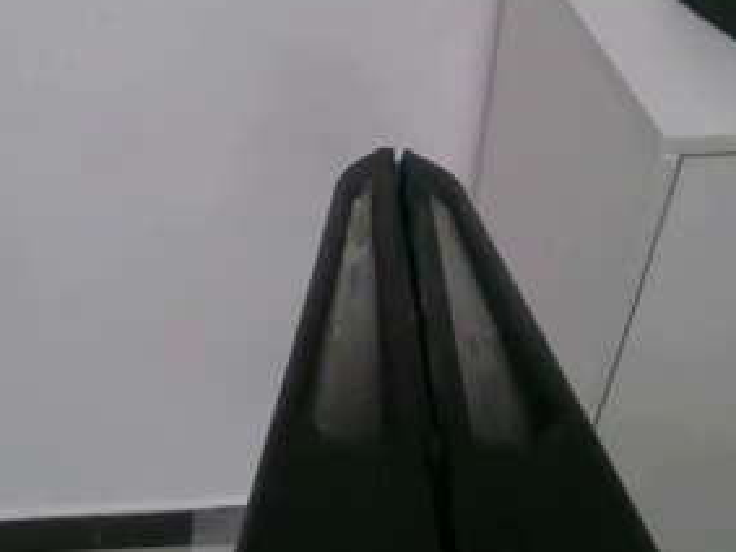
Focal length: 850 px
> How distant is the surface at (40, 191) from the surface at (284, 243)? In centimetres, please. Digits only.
18.7
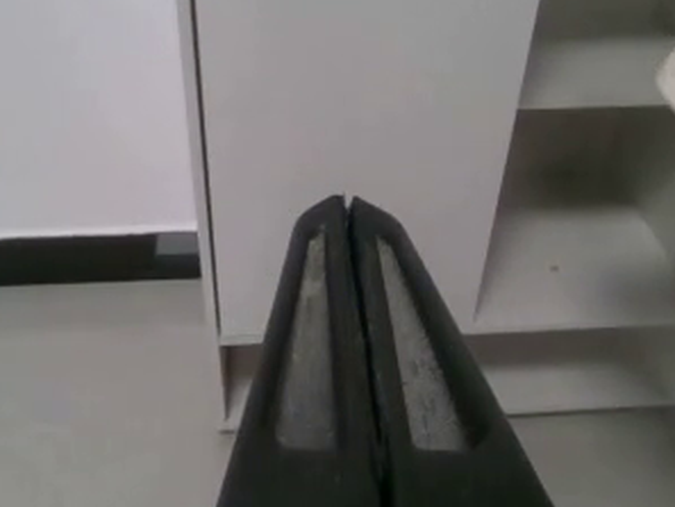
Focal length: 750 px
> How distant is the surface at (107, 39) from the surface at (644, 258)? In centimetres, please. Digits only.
55.4
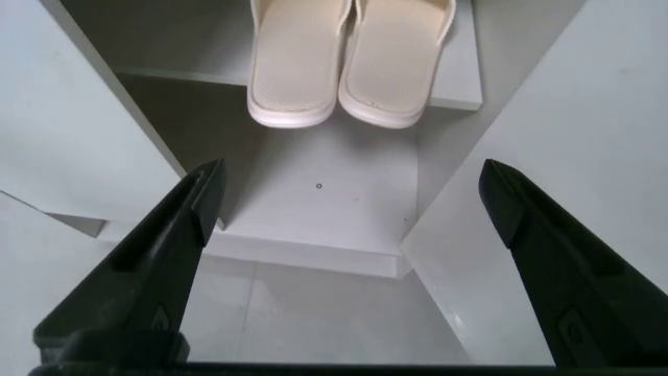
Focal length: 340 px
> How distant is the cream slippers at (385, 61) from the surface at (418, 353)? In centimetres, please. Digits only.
39.2
